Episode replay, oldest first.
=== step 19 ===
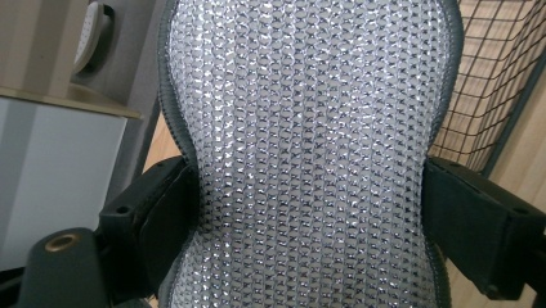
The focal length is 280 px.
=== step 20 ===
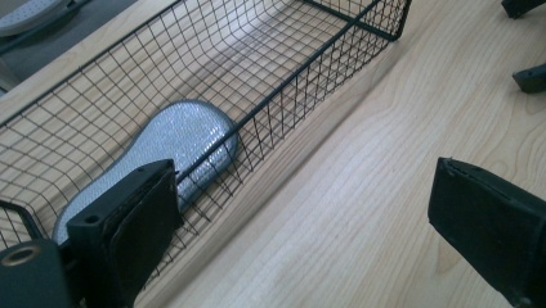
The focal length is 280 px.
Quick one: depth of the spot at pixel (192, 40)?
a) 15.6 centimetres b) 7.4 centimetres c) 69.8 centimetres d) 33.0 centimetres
d)
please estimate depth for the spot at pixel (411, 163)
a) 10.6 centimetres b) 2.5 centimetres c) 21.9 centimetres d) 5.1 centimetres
c)
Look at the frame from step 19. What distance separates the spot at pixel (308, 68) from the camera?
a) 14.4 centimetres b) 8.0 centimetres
b)
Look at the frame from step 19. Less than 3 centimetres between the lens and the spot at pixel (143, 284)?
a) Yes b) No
b)
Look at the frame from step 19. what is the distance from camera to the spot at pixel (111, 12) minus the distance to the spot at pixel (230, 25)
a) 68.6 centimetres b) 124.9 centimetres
b)
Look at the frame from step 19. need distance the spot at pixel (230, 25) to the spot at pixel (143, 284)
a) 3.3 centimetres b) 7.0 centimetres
b)
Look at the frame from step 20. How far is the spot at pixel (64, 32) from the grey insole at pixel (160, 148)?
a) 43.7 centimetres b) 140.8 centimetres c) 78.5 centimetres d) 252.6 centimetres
b)
